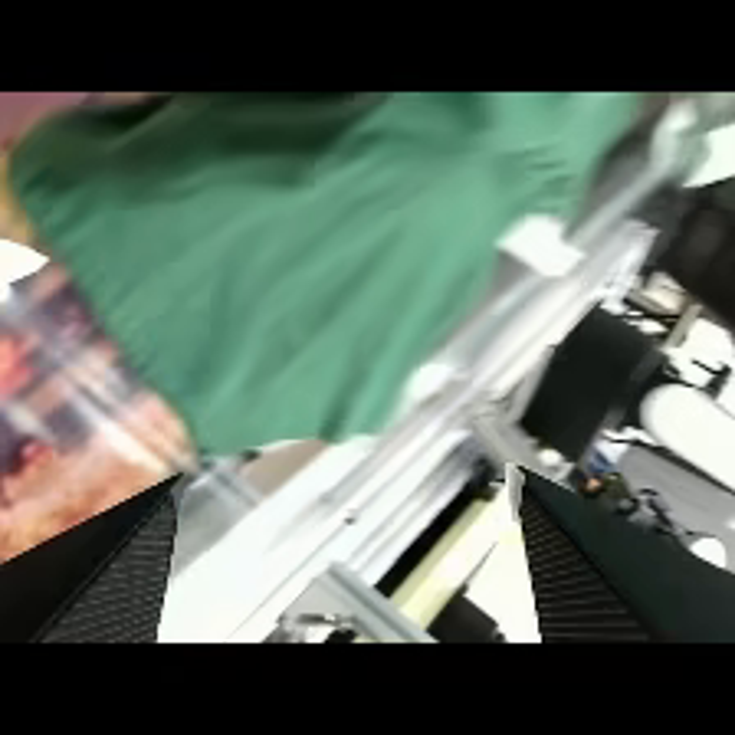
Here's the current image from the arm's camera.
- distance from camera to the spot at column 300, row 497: 42.6 centimetres.
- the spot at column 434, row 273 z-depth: 40.6 centimetres.
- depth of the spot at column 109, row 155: 25.6 centimetres.
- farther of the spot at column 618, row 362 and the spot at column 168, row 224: The spot at column 618, row 362.
